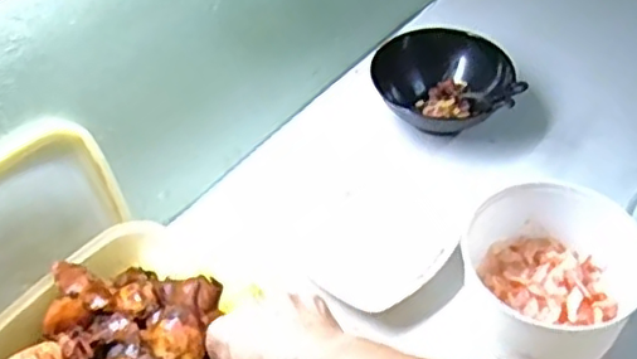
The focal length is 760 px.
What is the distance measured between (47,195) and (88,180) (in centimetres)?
3.7

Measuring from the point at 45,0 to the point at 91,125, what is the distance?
12.9cm

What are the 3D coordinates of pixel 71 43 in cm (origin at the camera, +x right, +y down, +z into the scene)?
(-19.9, -11.0, 62.0)

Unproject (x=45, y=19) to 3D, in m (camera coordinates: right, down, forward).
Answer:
(-0.209, -0.123, 0.591)

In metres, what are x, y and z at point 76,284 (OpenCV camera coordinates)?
(-0.207, 0.089, 0.670)

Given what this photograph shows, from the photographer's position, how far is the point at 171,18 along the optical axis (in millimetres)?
700

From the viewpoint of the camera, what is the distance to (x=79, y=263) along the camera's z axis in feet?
2.300

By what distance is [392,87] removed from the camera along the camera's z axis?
2.854ft

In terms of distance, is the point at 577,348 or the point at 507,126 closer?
the point at 577,348

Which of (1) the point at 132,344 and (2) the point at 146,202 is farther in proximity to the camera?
(2) the point at 146,202

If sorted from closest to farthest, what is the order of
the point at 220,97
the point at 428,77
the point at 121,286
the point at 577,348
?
the point at 577,348 < the point at 121,286 < the point at 220,97 < the point at 428,77

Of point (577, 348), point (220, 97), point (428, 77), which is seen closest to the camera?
point (577, 348)

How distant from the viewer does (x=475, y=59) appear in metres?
0.889

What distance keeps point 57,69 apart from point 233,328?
0.280m

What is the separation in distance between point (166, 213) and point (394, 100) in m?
0.285

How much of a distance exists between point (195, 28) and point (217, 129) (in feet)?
0.437

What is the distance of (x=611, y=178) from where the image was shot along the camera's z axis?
2.688ft

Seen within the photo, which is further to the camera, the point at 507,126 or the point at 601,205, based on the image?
the point at 507,126

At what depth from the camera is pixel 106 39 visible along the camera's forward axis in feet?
2.129

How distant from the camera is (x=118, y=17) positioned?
0.648 metres

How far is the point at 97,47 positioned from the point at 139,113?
0.315 ft

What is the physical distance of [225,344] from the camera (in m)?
0.467

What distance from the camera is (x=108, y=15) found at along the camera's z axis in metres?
0.639
